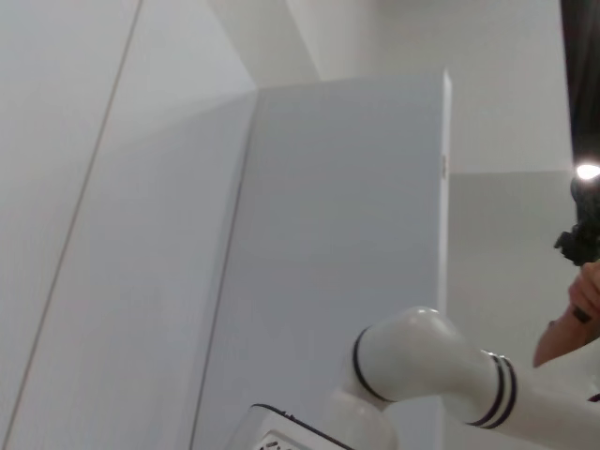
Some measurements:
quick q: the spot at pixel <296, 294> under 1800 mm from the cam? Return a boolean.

True

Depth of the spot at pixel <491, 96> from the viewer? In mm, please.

About 2299 mm.

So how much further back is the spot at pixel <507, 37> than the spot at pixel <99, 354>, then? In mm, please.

About 1682 mm.

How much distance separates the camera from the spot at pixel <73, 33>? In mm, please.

About 717 mm.

